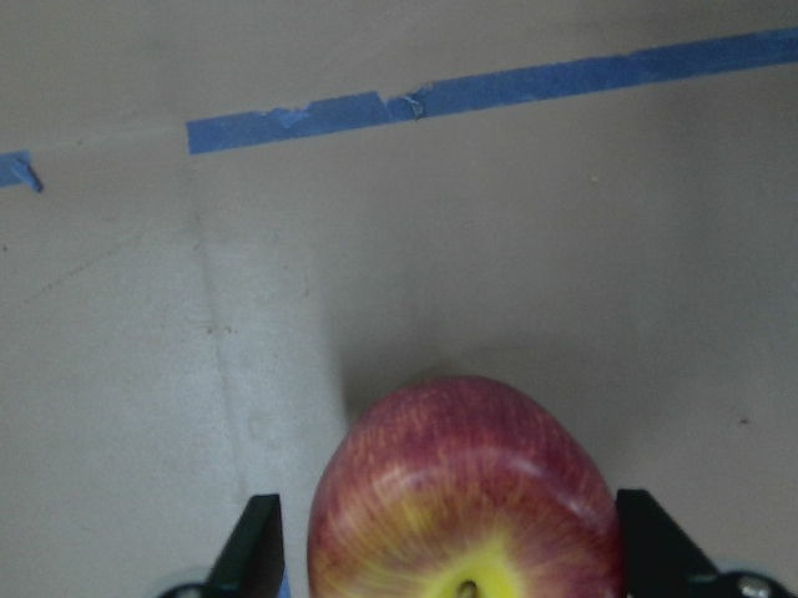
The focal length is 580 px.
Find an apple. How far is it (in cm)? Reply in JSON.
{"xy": [458, 492], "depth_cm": 12.3}
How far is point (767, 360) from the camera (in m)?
0.176
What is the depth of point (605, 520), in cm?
13.1
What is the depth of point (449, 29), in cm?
17.0
